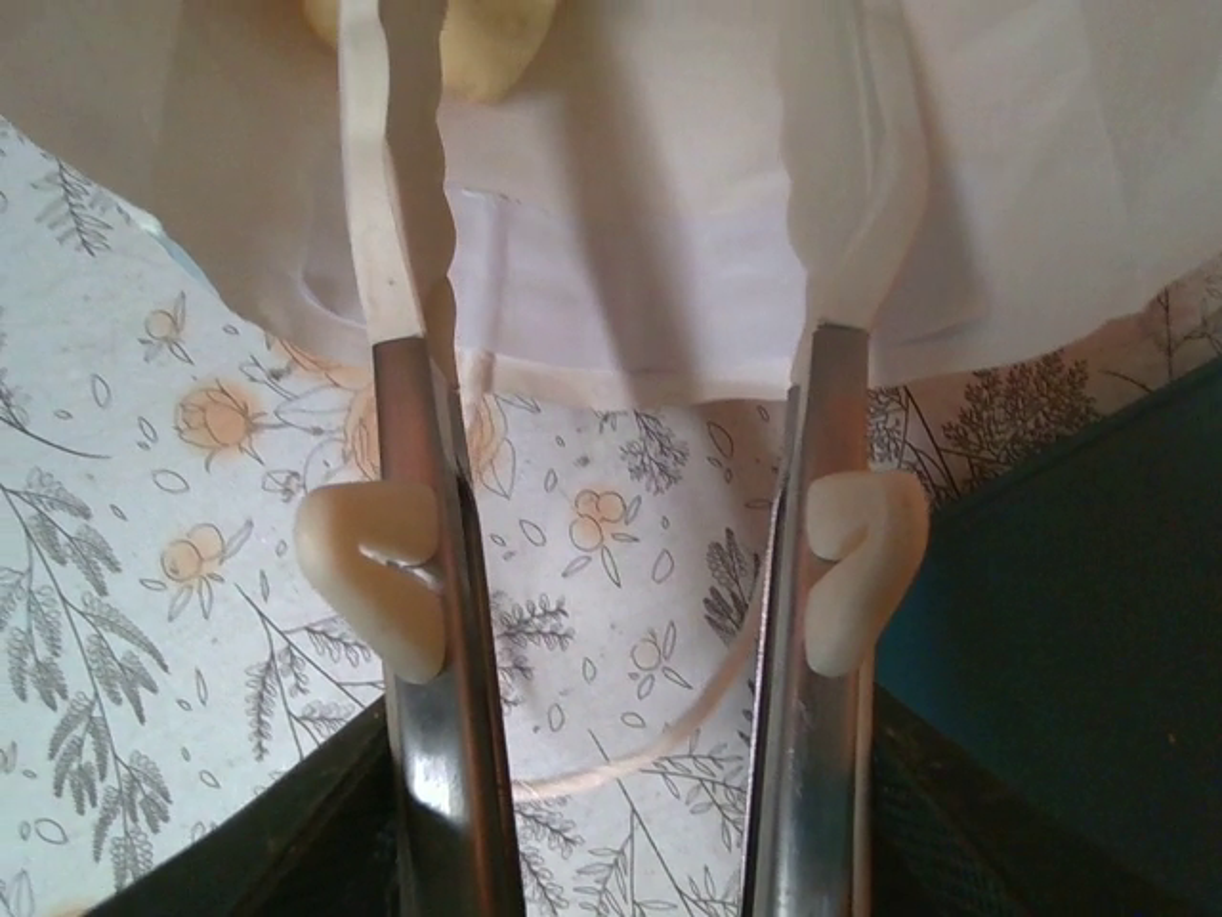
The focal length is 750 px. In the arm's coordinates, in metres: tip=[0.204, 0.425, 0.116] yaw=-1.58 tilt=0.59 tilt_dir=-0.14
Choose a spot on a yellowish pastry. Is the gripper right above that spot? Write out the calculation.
Yellowish pastry: pixel (487, 50)
Spot straight below the gripper: (595, 631)
Error right in the image ≈ -0.024 m
Error up in the image ≈ 0.133 m
Image right, in the arm's axes = (cos(yaw), sin(yaw)) = (cos(-1.58), sin(-1.58)) = (-0.009, -1.000)
Image up, in the arm's axes = (-sin(yaw), cos(yaw)) = (1.000, -0.009)
Move = error right × image right + error up × image up = -0.024 × (-0.009, -1.000) + 0.133 × (1.000, -0.009) = (0.133, 0.023) m
Goal = tip + move = (0.204, 0.425) + (0.133, 0.023) = (0.337, 0.448) m
Distance to move = √(0.133² + 0.023²) = 0.135 m
Lined up (within 0.02 m)? 0.135 ≥ 0.02, so no
